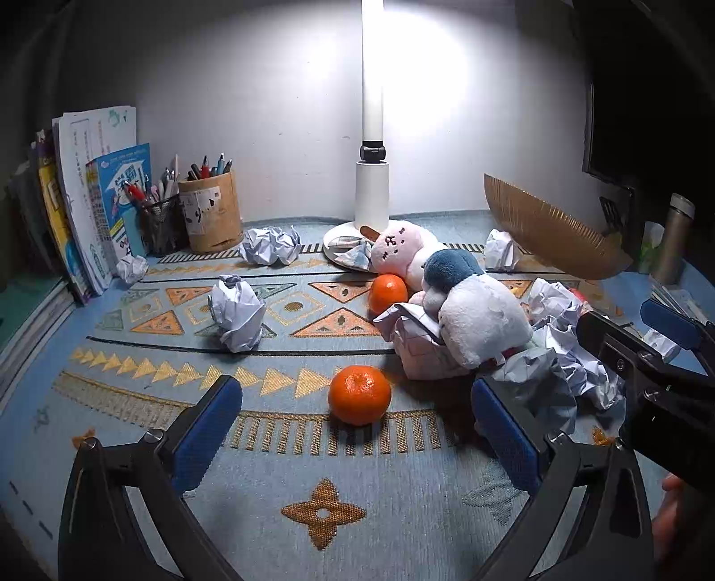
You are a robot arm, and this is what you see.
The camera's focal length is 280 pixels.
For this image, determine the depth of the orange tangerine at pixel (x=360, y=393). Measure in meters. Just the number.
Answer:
0.150
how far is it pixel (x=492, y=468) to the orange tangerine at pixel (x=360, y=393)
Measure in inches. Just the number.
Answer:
3.8
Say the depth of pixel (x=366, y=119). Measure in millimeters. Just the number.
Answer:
306
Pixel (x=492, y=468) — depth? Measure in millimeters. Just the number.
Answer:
128
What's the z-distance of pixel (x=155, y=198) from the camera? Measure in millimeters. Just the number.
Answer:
382
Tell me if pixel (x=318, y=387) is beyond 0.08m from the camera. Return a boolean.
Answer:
True
